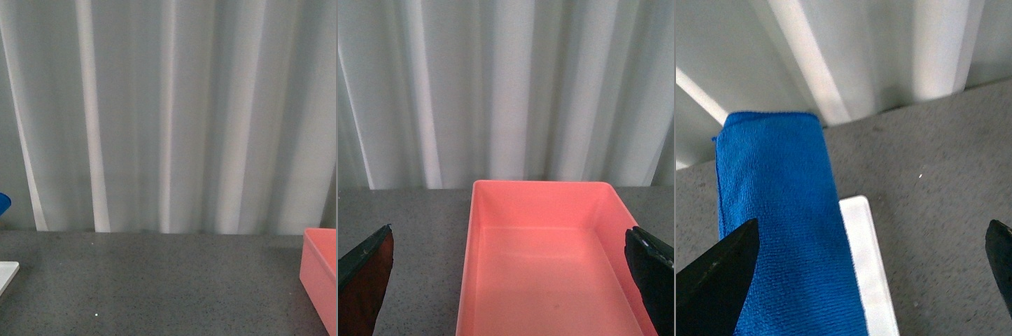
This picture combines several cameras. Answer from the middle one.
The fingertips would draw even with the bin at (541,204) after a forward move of 34.8 cm.
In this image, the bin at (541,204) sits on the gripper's right.
